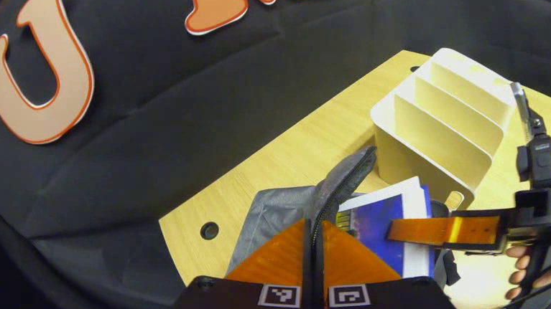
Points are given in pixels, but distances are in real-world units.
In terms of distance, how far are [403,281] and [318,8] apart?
0.59 metres

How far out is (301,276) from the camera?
0.279 ft

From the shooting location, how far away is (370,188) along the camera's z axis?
1.580 ft

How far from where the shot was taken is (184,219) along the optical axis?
1.964ft

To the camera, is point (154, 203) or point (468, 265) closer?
point (468, 265)

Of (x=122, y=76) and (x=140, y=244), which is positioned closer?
(x=122, y=76)

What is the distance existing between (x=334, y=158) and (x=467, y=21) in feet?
3.49

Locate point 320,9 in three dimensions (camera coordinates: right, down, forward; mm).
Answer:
(97, -396, 443)

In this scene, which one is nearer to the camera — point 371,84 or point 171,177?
point 171,177

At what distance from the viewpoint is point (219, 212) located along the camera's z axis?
1.894ft

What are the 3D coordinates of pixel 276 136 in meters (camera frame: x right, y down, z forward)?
(0.002, -0.059, 0.670)

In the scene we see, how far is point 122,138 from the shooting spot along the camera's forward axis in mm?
401

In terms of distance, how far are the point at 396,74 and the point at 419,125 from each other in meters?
0.43

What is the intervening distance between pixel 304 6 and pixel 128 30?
1.253 feet

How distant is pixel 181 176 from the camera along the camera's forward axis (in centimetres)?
56.2

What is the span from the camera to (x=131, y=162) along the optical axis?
0.45 meters

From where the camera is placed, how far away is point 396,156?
0.36 meters

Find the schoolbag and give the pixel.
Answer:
(279, 212)
